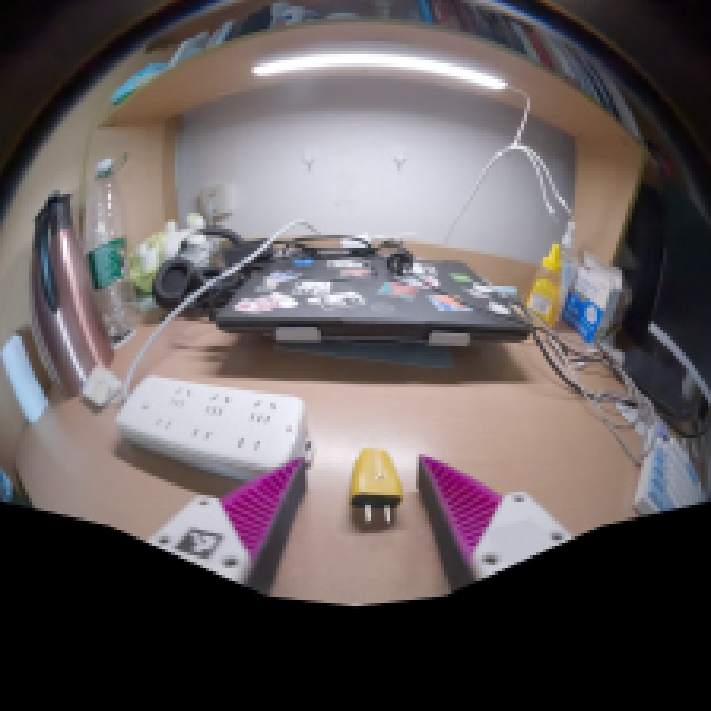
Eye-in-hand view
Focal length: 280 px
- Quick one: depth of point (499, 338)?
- 27.8 centimetres.
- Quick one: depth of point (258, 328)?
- 26.4 centimetres.
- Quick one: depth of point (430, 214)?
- 61.8 centimetres.
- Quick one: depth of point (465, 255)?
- 50.1 centimetres.
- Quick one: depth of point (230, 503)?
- 9.8 centimetres.
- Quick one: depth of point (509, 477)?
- 18.8 centimetres.
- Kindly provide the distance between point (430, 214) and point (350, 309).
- 49.5 centimetres.
